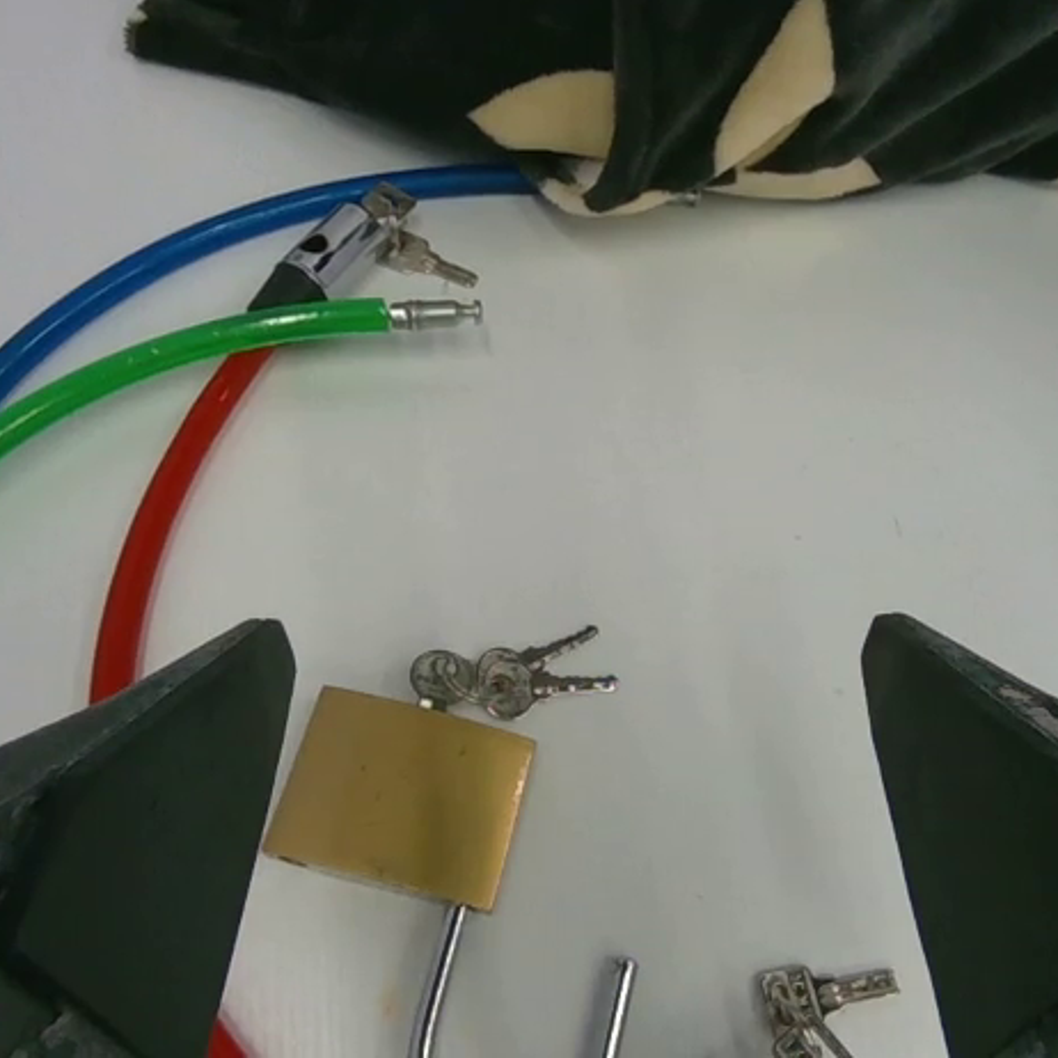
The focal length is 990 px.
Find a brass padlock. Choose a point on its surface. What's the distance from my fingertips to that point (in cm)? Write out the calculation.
Where the fingertips would meet: at (577, 636), depth ≈ 14.9 cm
Brass padlock: at (395, 816), depth ≈ 27.7 cm
Forward = object depth − fingertip depth = 27.7 − 14.9 = 12.8 cm
Right of the fingertips ≈ -5.3 cm
Down from the fingertips ≈ 6.7 cm
Distance = √(forward² + right² + down²) = √(12.8² + (-5.3)² + 6.7²) = 15.4 cm
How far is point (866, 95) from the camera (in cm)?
36.9
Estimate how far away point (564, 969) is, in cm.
27.5
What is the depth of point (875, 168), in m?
0.420
